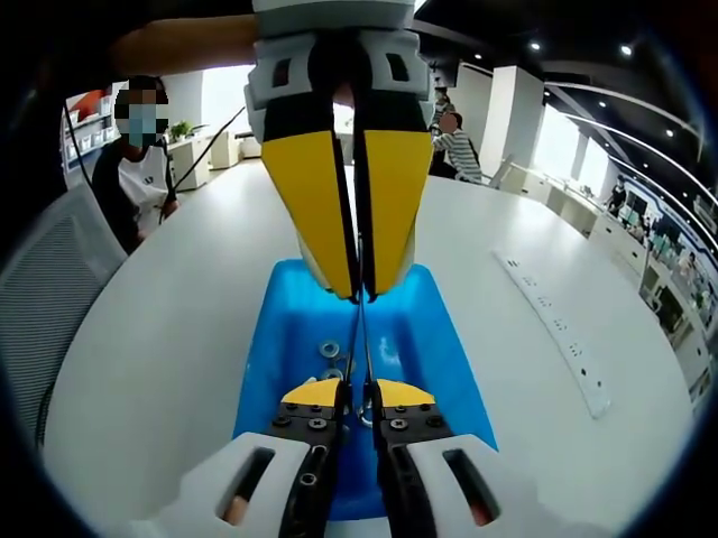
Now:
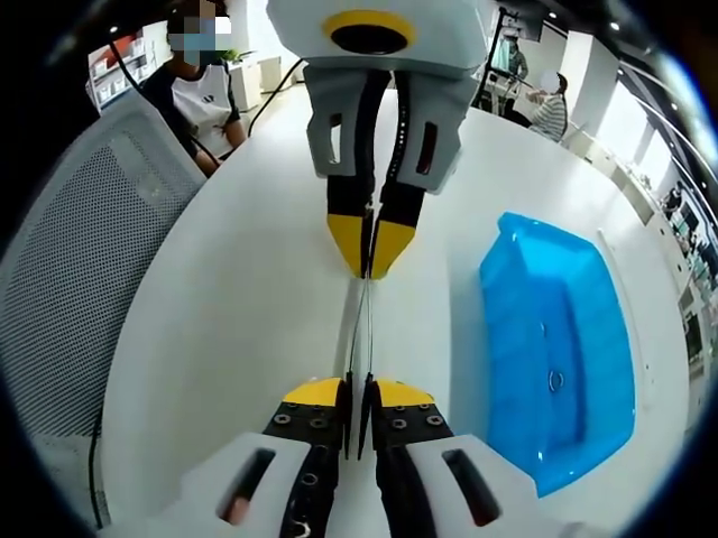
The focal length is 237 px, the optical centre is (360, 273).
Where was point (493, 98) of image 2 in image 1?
hidden
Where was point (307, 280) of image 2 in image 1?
[161, 329]
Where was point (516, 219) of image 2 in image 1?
[292, 264]
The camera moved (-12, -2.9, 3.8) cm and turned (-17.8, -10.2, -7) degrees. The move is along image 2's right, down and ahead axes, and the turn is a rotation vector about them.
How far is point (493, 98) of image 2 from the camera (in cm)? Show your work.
Same point in image 1: hidden, so can't triangulate
Depth ~ 136.6 cm
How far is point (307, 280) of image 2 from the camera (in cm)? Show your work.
Same point in image 1: (161, 329)
Lens distortion: too large to triangulate
Depth ~ 15.5 cm
